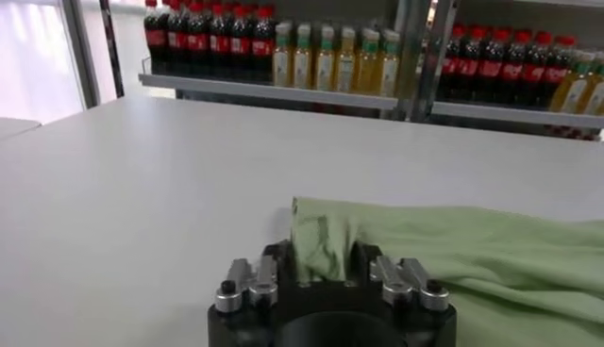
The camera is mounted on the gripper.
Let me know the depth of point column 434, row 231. 0.263 m
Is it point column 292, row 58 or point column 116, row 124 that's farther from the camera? Point column 292, row 58
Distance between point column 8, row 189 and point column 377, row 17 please 1.319 m
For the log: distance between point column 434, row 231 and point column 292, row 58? 0.912 m
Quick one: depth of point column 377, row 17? 1.267 m
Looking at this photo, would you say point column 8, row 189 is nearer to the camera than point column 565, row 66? Yes
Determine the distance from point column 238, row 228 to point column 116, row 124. 0.297 m
